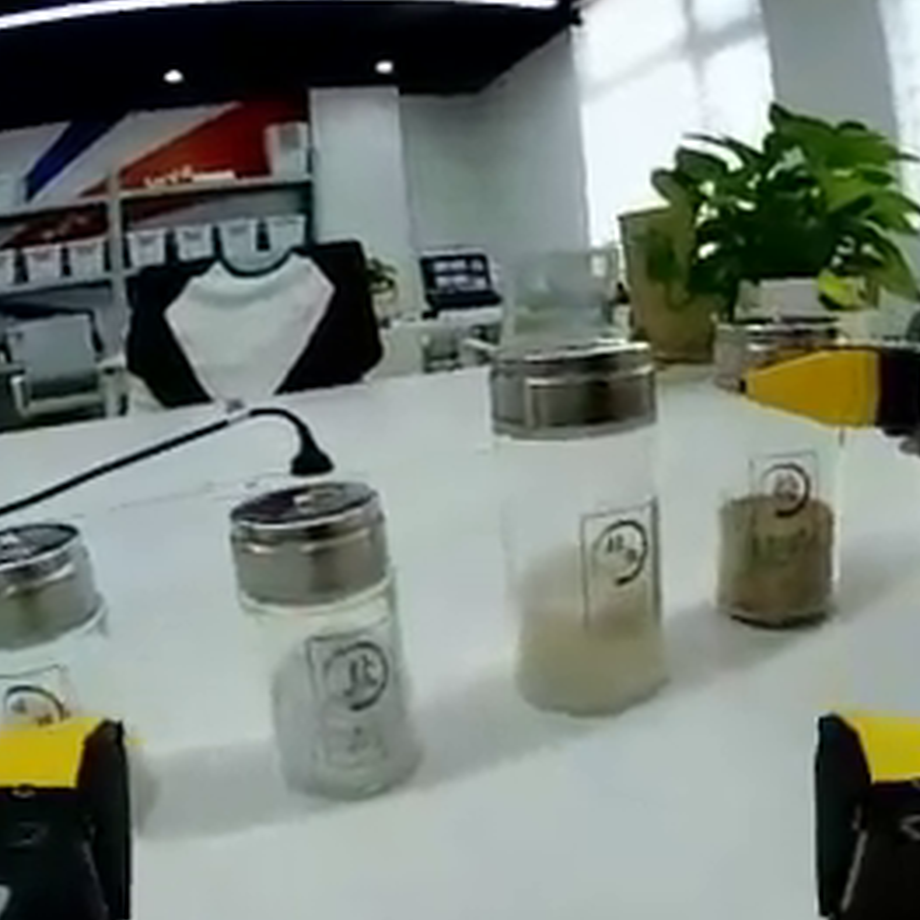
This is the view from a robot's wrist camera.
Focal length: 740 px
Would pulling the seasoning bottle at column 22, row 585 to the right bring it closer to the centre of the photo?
Yes.
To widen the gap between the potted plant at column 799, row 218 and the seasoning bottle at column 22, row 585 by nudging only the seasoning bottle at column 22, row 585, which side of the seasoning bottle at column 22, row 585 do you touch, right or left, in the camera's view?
Right.
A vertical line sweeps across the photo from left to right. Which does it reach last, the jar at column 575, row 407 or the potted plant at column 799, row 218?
The potted plant.
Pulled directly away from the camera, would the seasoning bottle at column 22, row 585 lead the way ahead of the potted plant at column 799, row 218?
No.
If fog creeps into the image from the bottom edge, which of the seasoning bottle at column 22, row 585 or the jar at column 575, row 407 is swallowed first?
The seasoning bottle.
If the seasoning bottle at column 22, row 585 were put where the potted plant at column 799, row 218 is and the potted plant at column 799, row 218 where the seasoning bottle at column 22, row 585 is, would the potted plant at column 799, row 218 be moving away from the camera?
No.
